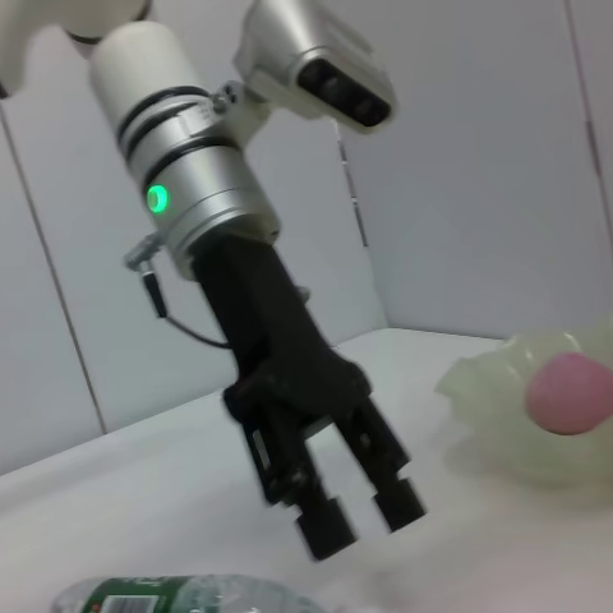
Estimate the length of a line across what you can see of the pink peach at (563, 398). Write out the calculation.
True size ≈ 6.3 cm
Edges: (534, 420), (608, 367)
Size in the image = √((608 - 534)² + (420 - 367)²) = 91 px
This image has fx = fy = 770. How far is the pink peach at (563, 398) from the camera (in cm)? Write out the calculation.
Depth = focal length · true size / size in the image = 770 · 6.3 / 91 = 53.3 cm
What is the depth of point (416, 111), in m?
0.854
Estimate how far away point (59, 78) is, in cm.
88.5
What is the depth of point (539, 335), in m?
0.642
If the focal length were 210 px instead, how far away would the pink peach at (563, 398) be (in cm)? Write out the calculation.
Depth = focal length · true size / size in the image = 210 · 6.3 / 91 = 14.5 cm
